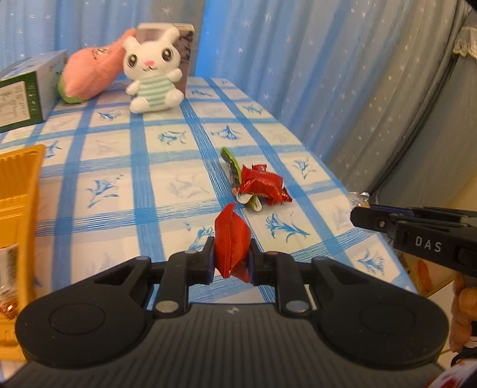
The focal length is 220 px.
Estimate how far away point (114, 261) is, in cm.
21.6
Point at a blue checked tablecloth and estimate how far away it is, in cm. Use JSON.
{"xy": [143, 185], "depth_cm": 30.3}
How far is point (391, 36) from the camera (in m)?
0.59
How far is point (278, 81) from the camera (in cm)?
74.7
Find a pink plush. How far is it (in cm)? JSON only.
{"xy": [92, 71], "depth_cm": 38.5}
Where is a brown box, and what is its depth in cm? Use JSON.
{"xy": [184, 41], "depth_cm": 42.7}
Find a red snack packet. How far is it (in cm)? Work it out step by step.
Location: (231, 235)
Edges: (214, 242), (250, 242)
Span in the image = 250 - 214 = 36 px
Actual span: about 2.1 cm
Distance from the camera = focal length * actual span / span in the image = 220 * 2.1 / 36 = 12.8 cm
